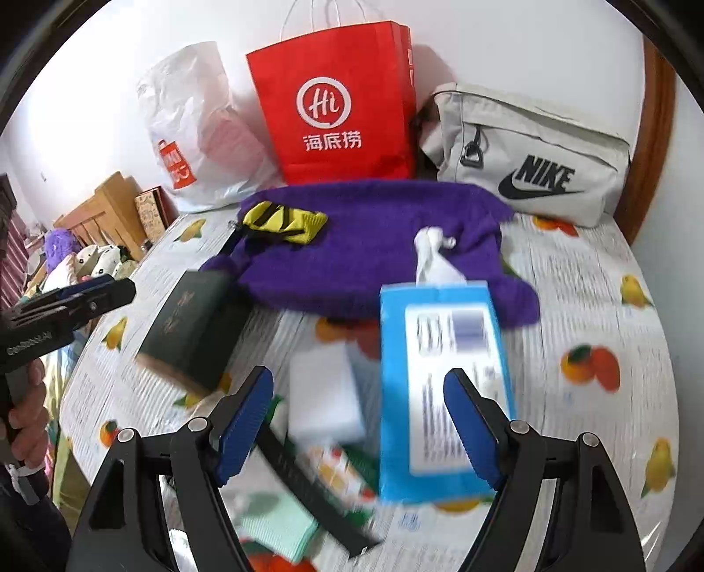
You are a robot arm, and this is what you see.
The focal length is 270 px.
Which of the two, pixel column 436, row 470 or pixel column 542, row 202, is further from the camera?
Pixel column 542, row 202

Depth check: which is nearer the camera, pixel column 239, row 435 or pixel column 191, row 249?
Pixel column 239, row 435

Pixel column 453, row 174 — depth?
Approx. 34.8 centimetres

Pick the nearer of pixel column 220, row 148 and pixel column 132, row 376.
Pixel column 132, row 376

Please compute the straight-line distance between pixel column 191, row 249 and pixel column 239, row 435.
Approx. 42.8 centimetres

